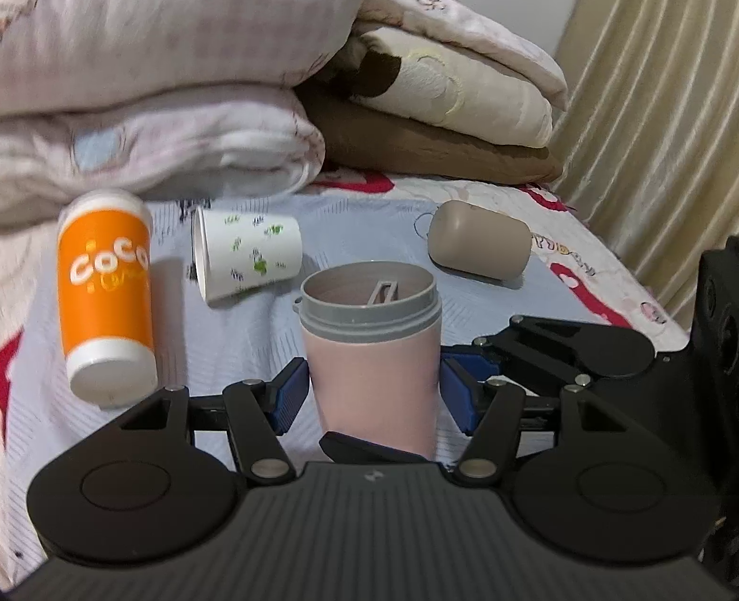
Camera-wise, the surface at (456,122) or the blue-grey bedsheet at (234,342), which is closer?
blue-grey bedsheet at (234,342)
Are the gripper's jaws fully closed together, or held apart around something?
Held apart around something
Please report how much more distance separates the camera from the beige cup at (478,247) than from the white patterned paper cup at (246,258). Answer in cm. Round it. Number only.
12
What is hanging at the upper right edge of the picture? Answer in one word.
Curtain
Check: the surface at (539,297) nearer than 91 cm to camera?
Yes
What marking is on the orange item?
It has the word "CoCo" in white letters.
